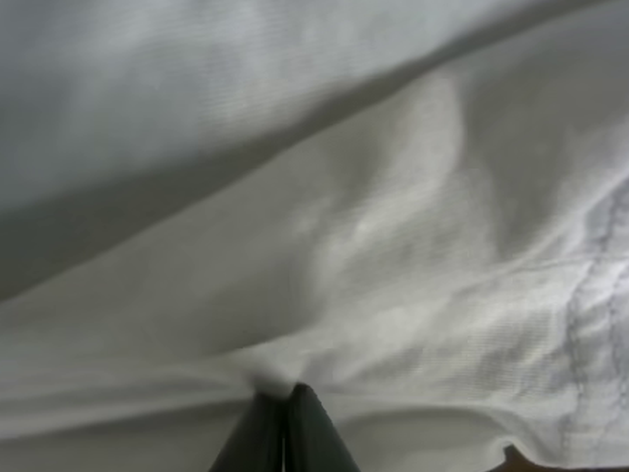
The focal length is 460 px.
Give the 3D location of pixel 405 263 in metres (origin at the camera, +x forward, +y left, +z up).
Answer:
(0.081, -0.016, -0.005)

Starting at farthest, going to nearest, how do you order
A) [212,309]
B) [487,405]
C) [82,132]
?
[487,405]
[212,309]
[82,132]

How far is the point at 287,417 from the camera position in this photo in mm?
84

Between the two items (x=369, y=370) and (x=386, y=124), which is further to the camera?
(x=369, y=370)

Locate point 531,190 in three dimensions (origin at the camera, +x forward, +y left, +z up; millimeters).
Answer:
(78, -36, 8)

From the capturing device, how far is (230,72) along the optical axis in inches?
2.40

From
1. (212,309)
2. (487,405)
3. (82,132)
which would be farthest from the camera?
(487,405)

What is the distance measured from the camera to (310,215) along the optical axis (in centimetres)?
7.5

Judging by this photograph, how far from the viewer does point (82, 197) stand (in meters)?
0.067

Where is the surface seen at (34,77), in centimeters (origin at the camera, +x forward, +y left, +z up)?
(5.6, 3.6, 2.0)

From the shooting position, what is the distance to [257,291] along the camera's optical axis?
0.081 m

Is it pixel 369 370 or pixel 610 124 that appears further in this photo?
pixel 369 370

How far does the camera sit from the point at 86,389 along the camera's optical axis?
0.293 feet

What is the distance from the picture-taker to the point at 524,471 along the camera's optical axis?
5.20 inches

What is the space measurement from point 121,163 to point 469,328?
0.234 feet

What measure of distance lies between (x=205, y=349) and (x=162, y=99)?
0.157ft

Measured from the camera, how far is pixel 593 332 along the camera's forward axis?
9.5cm

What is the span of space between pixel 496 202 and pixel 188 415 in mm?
77

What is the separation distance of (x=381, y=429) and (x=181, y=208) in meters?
0.079

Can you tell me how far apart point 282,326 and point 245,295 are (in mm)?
10

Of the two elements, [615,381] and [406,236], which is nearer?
[406,236]

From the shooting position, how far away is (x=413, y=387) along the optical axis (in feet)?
0.327
